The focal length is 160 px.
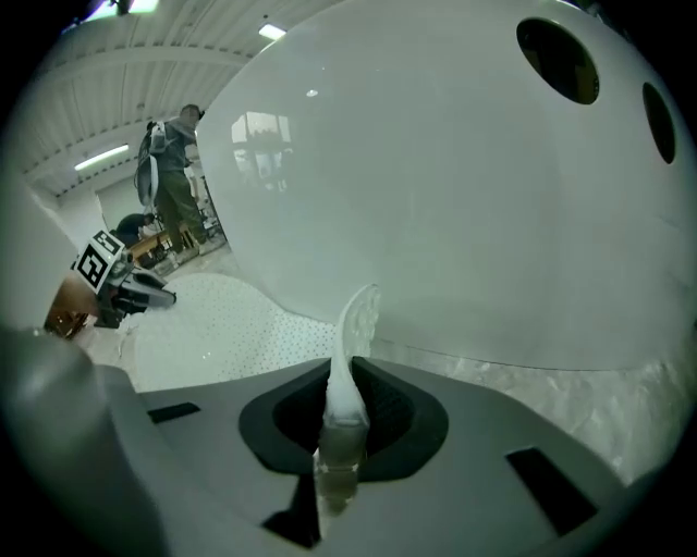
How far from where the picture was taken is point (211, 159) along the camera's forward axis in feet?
0.917

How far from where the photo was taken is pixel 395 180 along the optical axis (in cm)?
18.2

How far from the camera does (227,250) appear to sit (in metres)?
1.267

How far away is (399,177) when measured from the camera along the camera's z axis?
17.8 centimetres

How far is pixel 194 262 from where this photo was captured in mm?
1270

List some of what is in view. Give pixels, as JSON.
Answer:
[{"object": "person", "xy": [175, 180]}]

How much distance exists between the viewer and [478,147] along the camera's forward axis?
120mm
